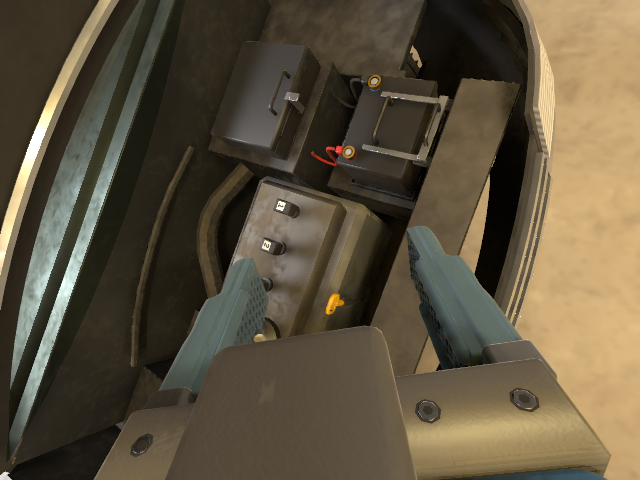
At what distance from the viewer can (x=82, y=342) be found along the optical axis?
87.2 centimetres

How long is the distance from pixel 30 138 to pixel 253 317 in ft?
2.325

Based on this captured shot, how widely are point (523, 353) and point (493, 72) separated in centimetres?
108.3

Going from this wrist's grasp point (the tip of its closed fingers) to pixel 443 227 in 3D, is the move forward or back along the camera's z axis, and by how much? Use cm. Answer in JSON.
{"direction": "forward", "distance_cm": 50.5}

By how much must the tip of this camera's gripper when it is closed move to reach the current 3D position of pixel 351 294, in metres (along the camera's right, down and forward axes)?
(0.086, 0.148, 0.765)

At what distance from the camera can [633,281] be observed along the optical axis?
1.104 metres

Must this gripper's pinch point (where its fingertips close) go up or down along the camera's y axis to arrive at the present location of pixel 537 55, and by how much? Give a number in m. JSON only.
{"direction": "up", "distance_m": 0.348}

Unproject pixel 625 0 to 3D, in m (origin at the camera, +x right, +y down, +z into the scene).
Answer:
(1.191, -0.933, 1.219)

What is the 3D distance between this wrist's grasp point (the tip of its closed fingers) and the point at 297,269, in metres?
0.626

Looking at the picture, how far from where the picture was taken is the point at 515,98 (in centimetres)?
63.9

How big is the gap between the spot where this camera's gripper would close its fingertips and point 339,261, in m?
0.646

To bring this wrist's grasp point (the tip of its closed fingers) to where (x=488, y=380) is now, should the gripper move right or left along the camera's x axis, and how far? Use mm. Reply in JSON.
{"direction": "right", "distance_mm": 28}

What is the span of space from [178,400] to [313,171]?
0.911 metres

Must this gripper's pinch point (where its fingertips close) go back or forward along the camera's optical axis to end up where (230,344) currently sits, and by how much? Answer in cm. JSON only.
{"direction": "back", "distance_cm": 5.0}

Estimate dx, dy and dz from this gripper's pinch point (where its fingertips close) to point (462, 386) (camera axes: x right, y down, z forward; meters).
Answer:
(0.022, 0.017, -0.094)

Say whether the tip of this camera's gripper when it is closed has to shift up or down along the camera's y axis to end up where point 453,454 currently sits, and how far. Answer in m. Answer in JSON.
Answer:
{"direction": "down", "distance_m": 0.023}

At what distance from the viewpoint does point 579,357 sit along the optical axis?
1137mm

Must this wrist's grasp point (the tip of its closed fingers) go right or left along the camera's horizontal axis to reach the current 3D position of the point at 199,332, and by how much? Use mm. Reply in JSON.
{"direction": "left", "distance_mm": 50}

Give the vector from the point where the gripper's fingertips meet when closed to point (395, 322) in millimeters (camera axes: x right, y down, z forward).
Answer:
(157, 165, 519)

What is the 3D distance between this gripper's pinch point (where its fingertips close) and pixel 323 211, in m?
0.618
